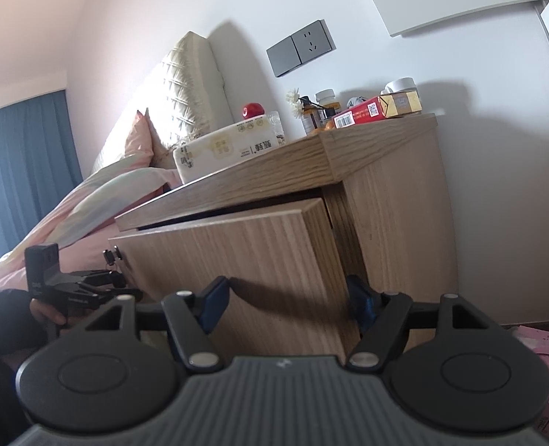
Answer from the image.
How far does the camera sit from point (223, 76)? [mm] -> 746 mm
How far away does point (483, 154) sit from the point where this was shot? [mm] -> 407 mm
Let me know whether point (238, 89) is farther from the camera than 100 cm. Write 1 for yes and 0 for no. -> 0
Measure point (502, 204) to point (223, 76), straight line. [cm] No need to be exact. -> 82 cm
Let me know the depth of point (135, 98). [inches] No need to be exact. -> 36 in
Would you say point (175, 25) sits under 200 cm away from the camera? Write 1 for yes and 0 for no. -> 1
